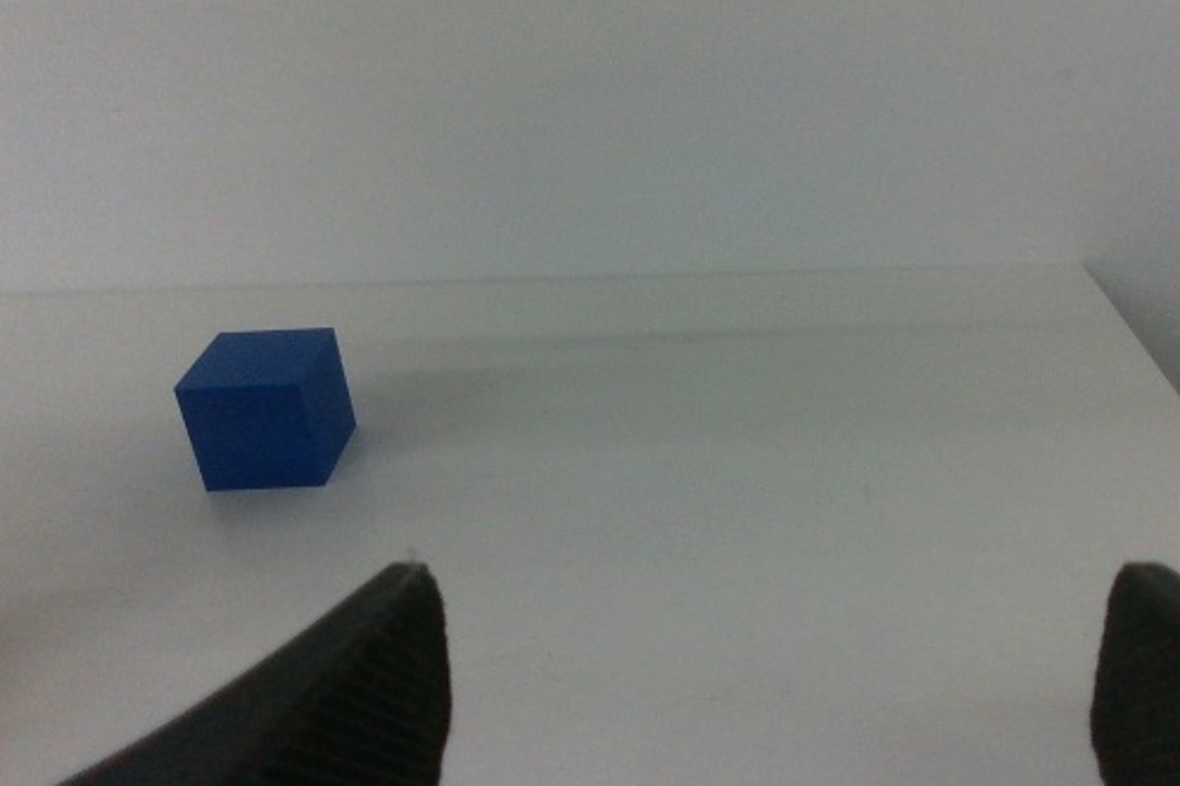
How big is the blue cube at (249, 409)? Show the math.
Physical size ≈ 6.8 cm
Opposite edges: (184, 413), (350, 405)
Size in pixels = √((350 − 184)² + (413 − 405)²) = 166 px
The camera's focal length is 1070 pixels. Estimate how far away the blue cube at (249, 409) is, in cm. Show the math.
Depth = focal length × physical size / size in pixels = 1070 × 6.8 / 166 = 43.8 cm
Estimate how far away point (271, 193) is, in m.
0.624
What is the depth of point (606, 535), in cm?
42.1
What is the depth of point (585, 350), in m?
0.566
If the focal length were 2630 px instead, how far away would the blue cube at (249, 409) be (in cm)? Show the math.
Depth = focal length × physical size / size in pixels = 2630 × 6.8 / 166 = 107.7 cm
